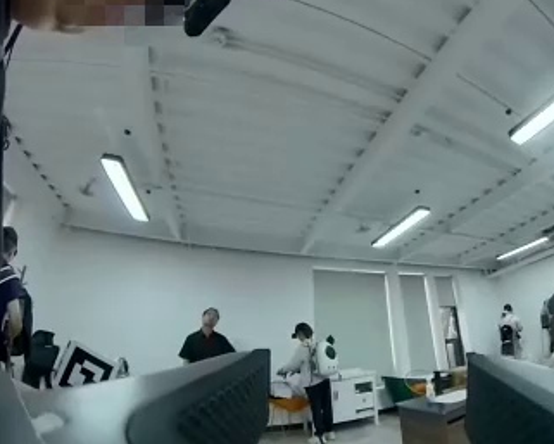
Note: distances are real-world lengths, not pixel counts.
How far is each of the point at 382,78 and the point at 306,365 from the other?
10.091 ft

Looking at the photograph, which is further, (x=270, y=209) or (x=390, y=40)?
(x=270, y=209)

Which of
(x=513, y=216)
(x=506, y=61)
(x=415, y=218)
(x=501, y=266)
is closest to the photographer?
(x=506, y=61)

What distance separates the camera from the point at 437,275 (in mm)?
4547

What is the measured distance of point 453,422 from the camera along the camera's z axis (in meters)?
1.040

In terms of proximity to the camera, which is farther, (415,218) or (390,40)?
(415,218)

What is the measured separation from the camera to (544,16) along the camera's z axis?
811 mm

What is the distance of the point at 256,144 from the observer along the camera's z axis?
240.3 cm

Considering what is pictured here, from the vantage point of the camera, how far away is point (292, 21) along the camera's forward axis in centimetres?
138.2

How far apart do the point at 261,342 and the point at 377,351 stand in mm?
1997

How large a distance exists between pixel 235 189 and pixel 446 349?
15.272ft

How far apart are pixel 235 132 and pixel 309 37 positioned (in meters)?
1.054

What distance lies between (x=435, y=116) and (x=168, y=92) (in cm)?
212.3

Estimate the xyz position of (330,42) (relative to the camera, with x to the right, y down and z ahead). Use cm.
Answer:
(26.7, -113.2, 145.4)

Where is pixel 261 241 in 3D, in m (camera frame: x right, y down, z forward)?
(-0.250, 0.297, 4.253)

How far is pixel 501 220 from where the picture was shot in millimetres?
3152

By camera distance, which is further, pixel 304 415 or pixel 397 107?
pixel 304 415

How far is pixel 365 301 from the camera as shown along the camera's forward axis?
4.400m

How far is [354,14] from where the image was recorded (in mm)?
1267

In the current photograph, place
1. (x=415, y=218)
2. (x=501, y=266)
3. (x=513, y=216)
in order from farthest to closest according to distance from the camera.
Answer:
(x=501, y=266) → (x=513, y=216) → (x=415, y=218)

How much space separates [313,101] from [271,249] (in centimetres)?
271.2

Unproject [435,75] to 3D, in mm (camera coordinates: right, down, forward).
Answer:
(949, -974, 1336)

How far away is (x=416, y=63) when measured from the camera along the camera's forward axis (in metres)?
1.437
